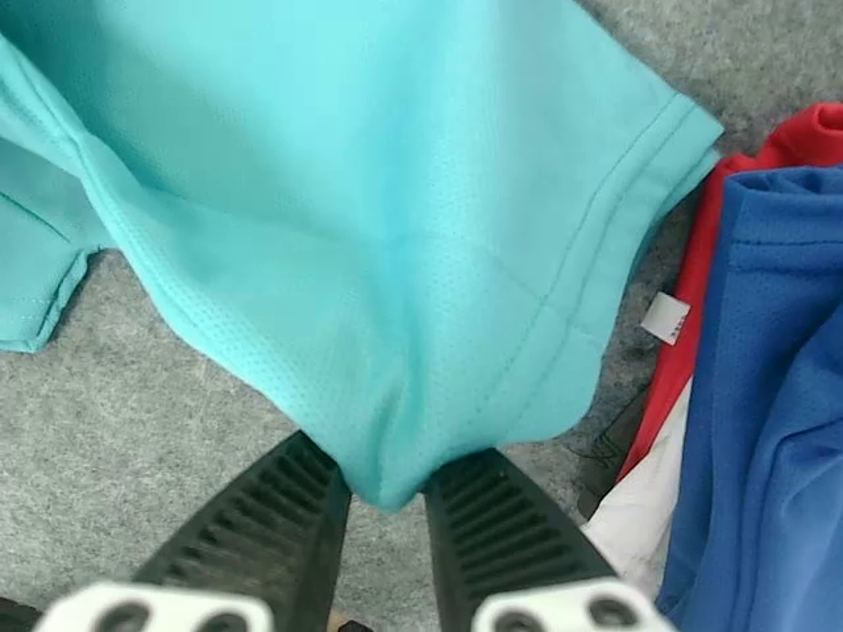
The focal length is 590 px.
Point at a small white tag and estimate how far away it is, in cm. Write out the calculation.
Position in the image: (663, 321)
Edges: (656, 336), (675, 298)
Apparent span = √((675 - 656)² + (336 - 298)²) = 42 px
Real span ≈ 1.4 cm
Distance = focal length × real span / apparent span = 590 × 1.4 / 42 = 19.7 cm
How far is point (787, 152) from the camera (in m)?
0.176
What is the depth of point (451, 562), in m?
0.092
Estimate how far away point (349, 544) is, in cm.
25.0
